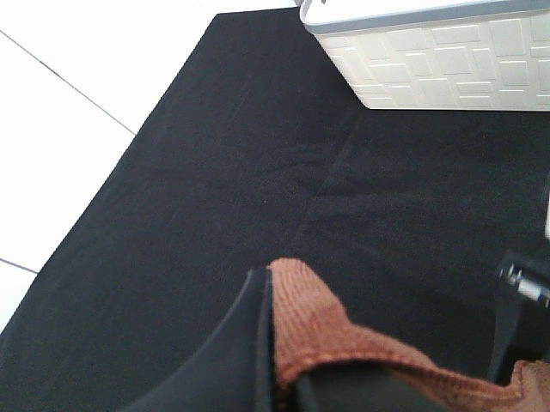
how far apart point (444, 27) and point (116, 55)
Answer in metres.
0.724 m

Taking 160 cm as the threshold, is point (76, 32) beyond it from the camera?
No

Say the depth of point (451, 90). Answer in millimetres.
598 mm

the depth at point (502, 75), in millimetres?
534 mm

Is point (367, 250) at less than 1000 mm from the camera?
Yes

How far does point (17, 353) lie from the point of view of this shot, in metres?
0.914 m

